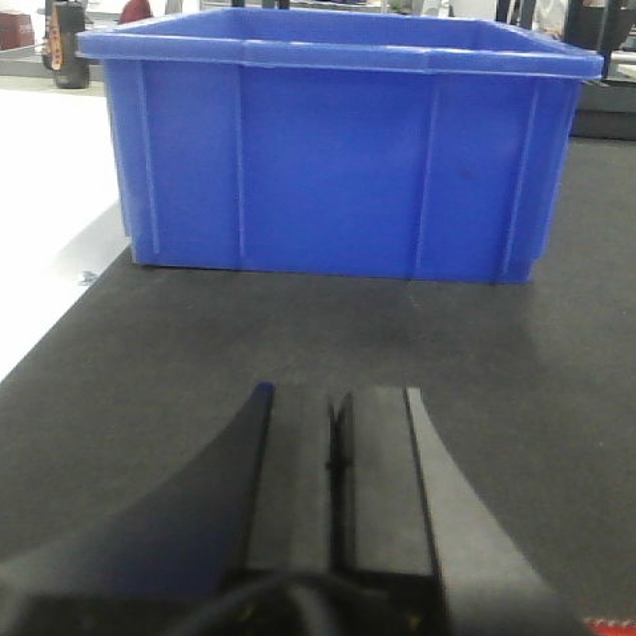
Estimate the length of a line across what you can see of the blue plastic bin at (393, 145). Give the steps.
Real size ~ 31.6 cm
Edge pixels: (114, 131), (563, 154)
Size in the image = sqrt((563 - 114)**2 + (154 - 131)**2) = 450 px
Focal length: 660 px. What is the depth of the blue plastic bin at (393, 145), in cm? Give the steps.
Depth = focal length * real size / size in the image = 660 * 31.6 / 450 = 46.3 cm
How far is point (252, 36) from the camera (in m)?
0.86
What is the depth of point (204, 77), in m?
0.44
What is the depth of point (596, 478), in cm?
31.4
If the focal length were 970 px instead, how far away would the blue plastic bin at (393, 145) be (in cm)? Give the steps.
Depth = focal length * real size / size in the image = 970 * 31.6 / 450 = 68.1 cm
